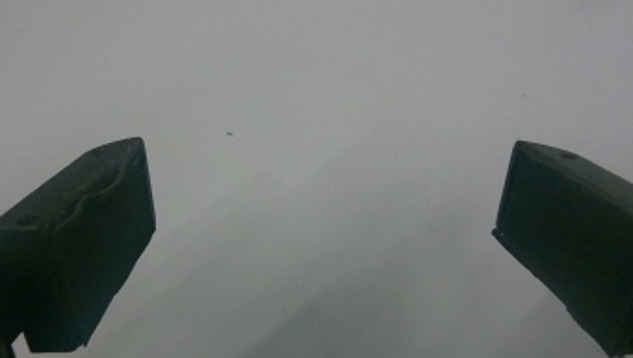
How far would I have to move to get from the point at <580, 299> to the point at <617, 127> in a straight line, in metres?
Close to 0.109 metres.
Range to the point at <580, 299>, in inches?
3.1 inches or so.
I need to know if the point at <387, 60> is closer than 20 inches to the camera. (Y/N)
Y
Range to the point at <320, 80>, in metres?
Estimated at 0.193 metres.
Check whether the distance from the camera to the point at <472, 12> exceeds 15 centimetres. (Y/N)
Y
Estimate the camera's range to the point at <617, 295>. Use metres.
It's roughly 0.071 metres from the lens.
